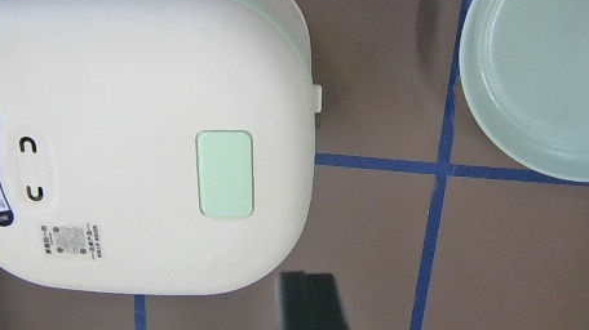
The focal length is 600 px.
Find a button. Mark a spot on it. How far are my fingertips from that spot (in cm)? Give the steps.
Where the fingertips would meet: at (306, 314), depth ≈ 16.0 cm
Button: at (227, 172), depth ≈ 27.5 cm
Forward = object depth - fingertip depth = 27.5 - 16.0 = 11.5 cm
Right of the fingertips ≈ -2.8 cm
Down from the fingertips ≈ -2.2 cm
Straight-line distance = sqrt(forward^2 + right^2 + down^2) = sqrt(11.5^2 + (-2.8)^2 + (-2.2)^2) = 12.0 cm
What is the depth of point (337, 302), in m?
0.14
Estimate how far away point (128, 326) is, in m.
0.54
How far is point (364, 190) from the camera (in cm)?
47.5
